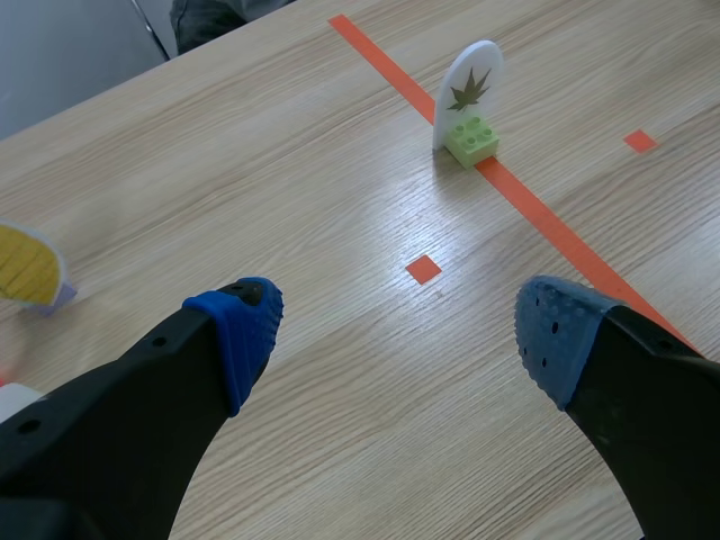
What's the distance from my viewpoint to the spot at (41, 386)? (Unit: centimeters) 33.1
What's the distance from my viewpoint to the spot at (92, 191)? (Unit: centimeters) 42.0
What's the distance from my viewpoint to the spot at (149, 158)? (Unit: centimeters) 43.2
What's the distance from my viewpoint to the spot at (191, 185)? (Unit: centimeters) 40.7
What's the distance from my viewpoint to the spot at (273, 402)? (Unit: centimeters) 30.4
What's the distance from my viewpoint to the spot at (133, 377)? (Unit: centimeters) 7.7
